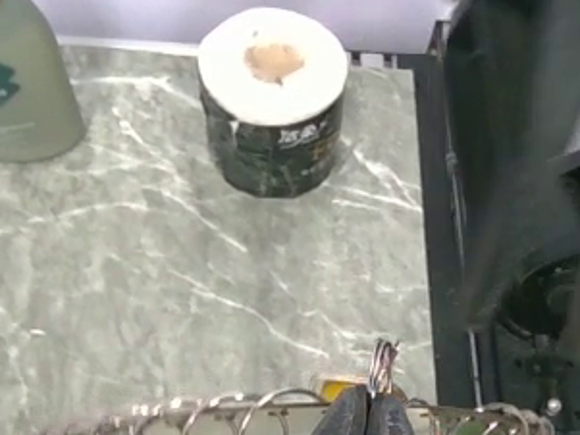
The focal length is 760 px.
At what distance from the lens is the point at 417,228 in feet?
1.964

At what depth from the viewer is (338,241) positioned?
1.935 feet

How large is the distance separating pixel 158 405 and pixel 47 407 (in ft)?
0.239

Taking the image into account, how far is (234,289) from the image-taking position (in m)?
0.565

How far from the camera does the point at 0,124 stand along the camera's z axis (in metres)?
0.575

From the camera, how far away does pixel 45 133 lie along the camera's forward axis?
59.6 cm

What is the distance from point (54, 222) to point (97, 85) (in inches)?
5.18

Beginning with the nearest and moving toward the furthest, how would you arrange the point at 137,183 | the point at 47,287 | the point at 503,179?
the point at 503,179 → the point at 47,287 → the point at 137,183

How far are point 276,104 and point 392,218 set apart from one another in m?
0.139

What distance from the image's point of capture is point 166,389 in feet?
1.715

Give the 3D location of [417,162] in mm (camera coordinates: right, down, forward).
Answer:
(106, -46, 633)

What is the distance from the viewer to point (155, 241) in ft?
1.919

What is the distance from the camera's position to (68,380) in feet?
1.726

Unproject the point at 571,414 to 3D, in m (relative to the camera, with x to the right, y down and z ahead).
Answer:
(0.199, 0.139, 0.504)

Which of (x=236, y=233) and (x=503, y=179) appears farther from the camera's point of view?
(x=236, y=233)

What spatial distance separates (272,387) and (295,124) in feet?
0.597

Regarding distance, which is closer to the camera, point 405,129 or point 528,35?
point 528,35

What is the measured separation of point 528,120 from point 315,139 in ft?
1.308

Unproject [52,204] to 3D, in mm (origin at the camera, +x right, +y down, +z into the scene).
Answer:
(-174, -7, 599)

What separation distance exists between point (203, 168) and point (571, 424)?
0.343 meters

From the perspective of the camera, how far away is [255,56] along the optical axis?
543 millimetres

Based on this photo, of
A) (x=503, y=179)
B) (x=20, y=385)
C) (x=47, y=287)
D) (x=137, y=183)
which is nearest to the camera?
(x=503, y=179)

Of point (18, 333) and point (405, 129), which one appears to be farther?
point (405, 129)
